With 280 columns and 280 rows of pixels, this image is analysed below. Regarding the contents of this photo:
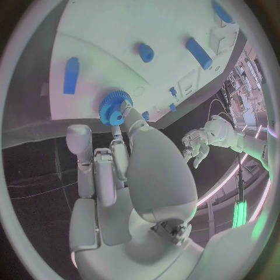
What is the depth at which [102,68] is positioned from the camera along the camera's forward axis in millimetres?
75

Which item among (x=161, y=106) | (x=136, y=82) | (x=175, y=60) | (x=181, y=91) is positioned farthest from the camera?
(x=161, y=106)

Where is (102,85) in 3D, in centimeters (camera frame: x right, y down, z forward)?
(-5.0, -6.3, 9.8)

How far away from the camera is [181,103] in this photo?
0.312m

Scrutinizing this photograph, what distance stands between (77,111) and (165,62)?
0.507ft

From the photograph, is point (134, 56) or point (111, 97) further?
point (111, 97)

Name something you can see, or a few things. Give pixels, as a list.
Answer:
- gear [115,107]

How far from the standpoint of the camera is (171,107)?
27.9 cm

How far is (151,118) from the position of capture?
324mm

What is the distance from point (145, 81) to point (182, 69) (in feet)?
0.293

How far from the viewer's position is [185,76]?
14.7cm

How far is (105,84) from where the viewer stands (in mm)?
99

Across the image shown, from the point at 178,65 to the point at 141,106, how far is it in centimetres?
12.2

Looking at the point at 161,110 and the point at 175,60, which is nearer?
the point at 175,60

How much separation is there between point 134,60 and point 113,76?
0.121ft

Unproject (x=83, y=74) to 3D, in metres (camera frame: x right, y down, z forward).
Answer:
(-0.063, -0.062, 0.068)

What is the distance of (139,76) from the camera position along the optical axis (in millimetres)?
112

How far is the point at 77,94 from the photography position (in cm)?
8.5
